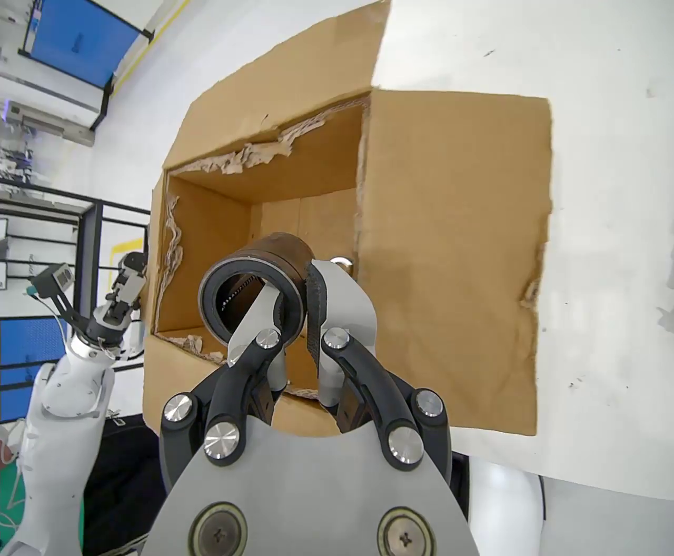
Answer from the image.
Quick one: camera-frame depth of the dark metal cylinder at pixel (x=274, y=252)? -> 12.1 cm
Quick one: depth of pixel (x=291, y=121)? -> 21.7 cm
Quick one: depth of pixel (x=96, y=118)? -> 322.1 cm
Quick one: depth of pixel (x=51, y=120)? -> 301.4 cm
